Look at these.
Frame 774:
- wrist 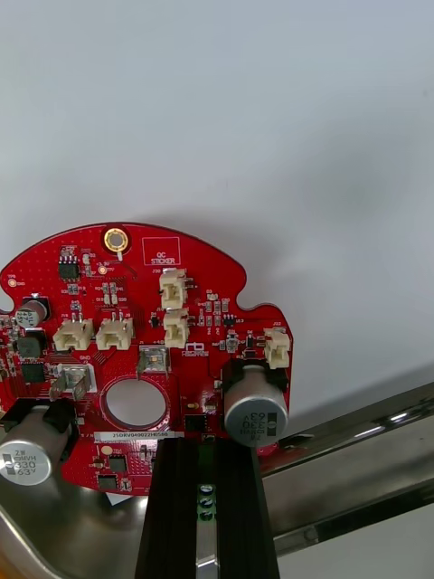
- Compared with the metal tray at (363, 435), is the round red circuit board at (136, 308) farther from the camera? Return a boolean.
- False
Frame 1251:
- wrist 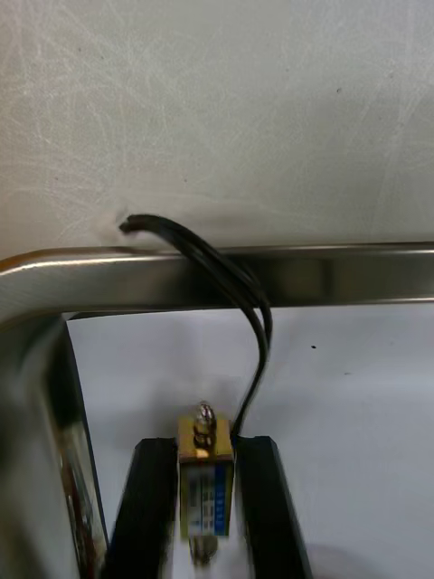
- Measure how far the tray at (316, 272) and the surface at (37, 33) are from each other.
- 3.2 inches.
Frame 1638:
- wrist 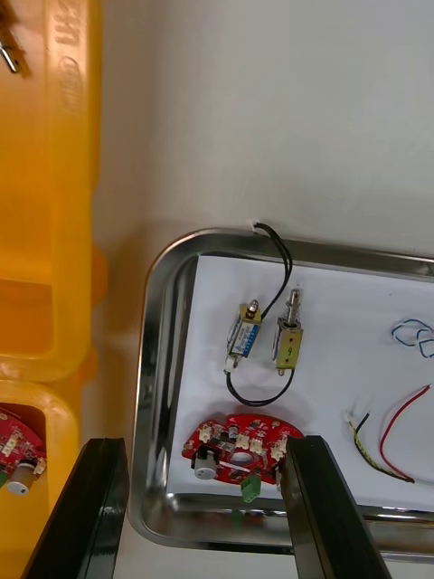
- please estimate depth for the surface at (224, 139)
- 7.5 inches.
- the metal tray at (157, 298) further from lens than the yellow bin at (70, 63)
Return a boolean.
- True
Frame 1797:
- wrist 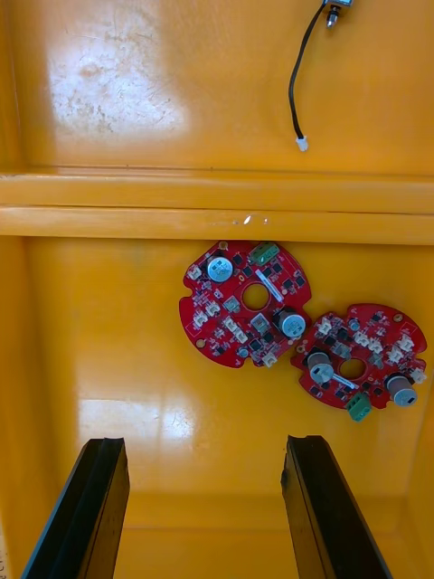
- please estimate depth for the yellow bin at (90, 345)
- 10.5 inches.
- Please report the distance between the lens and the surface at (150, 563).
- 11.8 inches.
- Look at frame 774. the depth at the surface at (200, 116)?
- 4.4 inches.
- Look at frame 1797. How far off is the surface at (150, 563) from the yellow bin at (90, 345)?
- 7.9 inches.
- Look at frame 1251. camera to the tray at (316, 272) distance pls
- 3.1 inches.
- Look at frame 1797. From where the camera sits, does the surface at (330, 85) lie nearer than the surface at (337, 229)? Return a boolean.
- False
